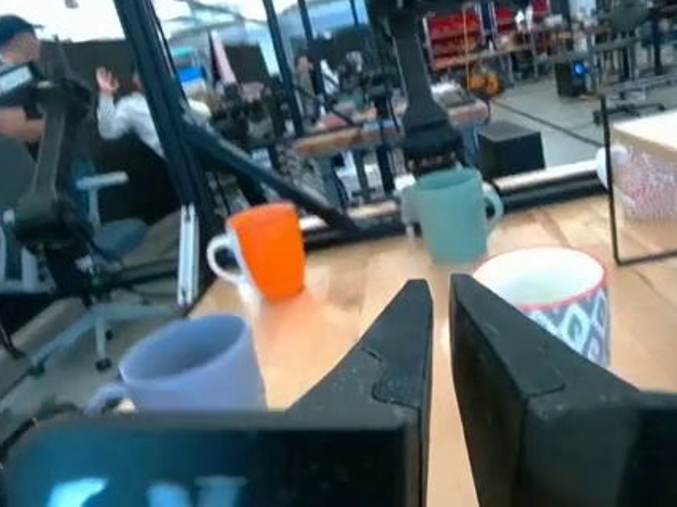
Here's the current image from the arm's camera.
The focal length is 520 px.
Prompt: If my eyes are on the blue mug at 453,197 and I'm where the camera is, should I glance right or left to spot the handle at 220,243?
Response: left

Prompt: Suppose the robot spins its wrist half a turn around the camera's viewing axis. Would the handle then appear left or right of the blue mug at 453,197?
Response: right

